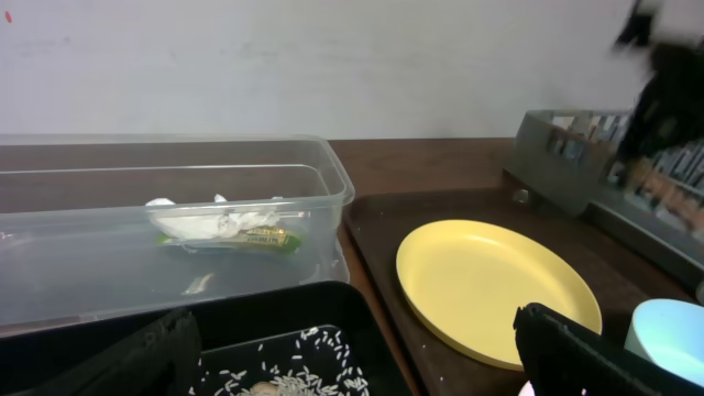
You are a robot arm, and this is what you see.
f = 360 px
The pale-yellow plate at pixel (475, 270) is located 12 inches from the end effector's fingertips.
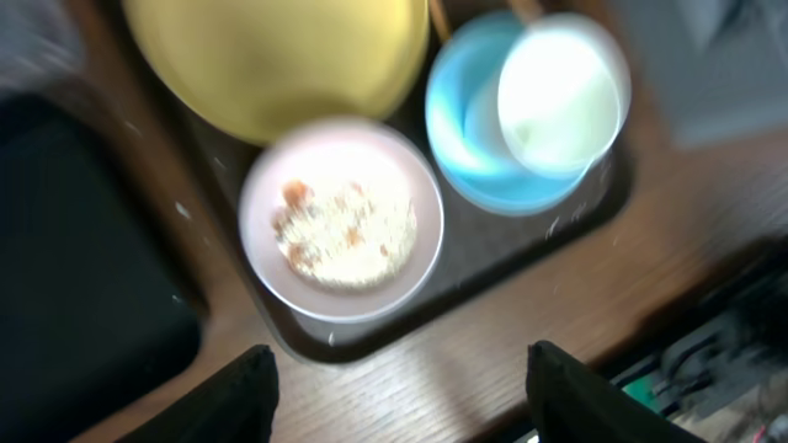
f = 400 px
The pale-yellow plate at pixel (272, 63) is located 9 inches from the end effector's fingertips.
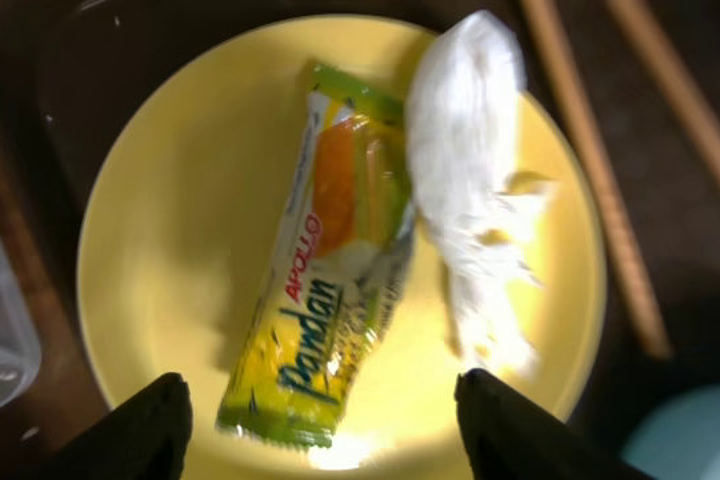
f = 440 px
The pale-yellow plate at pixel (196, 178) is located 4 inches from the end effector's fingertips.
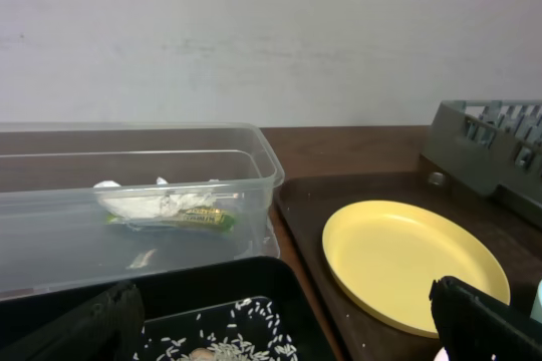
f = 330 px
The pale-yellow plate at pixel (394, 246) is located 12 inches from the end effector's fingertips.
